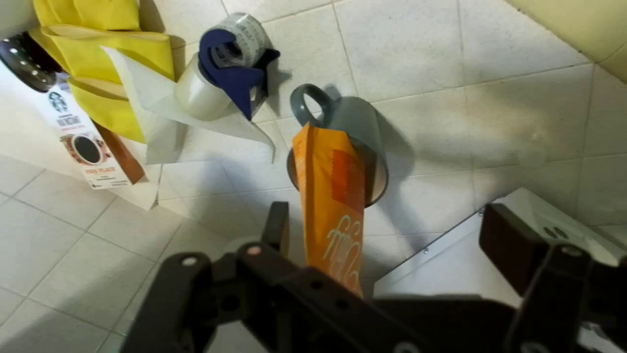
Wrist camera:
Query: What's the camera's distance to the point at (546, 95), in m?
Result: 0.349 metres
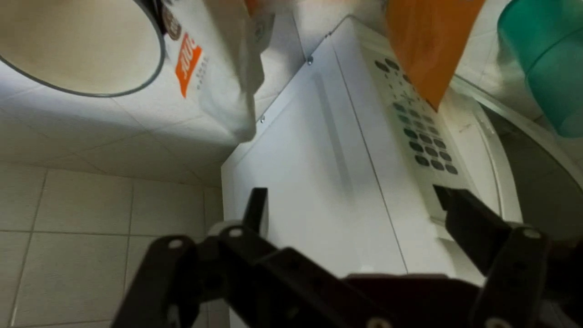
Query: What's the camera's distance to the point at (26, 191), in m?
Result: 0.443 metres
